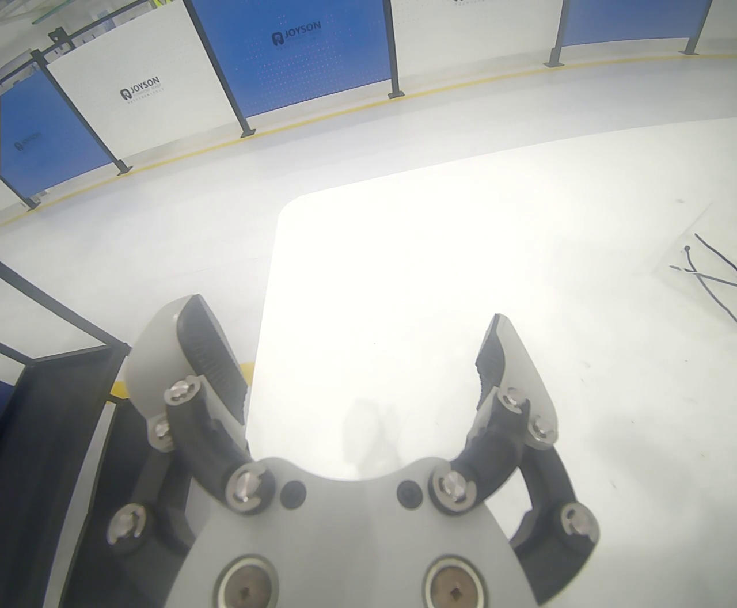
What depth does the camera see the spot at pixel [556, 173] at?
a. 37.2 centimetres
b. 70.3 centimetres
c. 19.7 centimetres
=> a
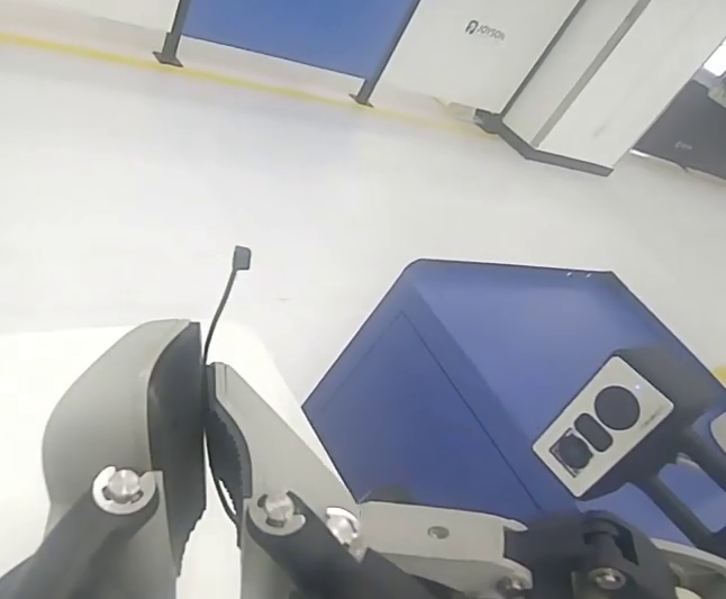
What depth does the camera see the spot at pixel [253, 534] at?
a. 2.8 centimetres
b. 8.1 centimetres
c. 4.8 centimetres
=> b
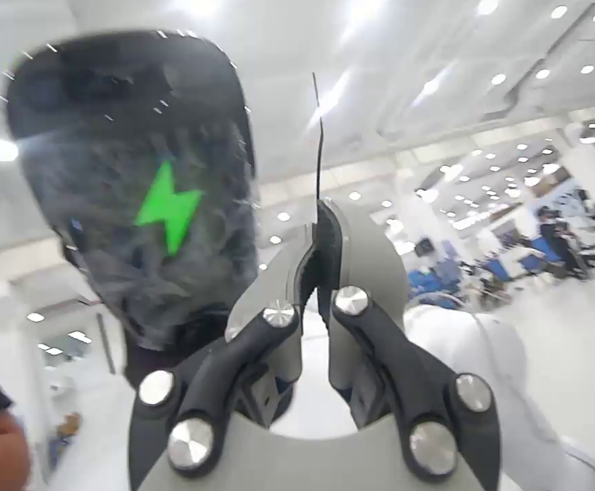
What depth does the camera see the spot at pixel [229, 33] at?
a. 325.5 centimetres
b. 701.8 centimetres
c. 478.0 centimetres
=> a
